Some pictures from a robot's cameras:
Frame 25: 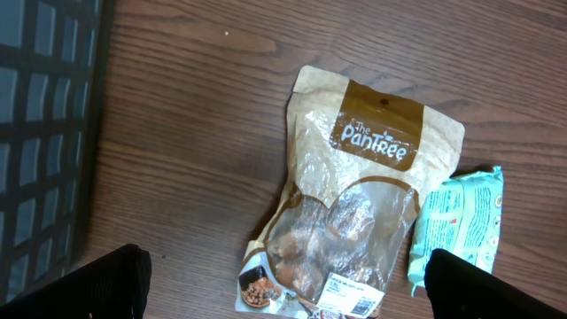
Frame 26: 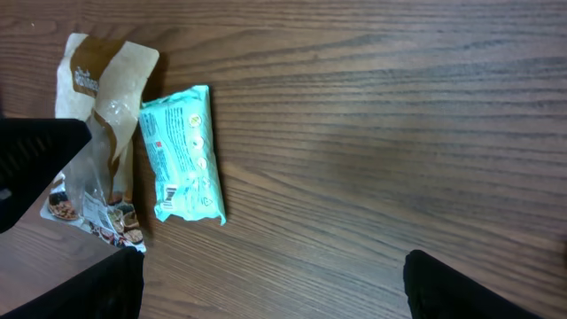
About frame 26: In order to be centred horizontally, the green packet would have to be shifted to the right.
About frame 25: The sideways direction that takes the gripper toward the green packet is right.
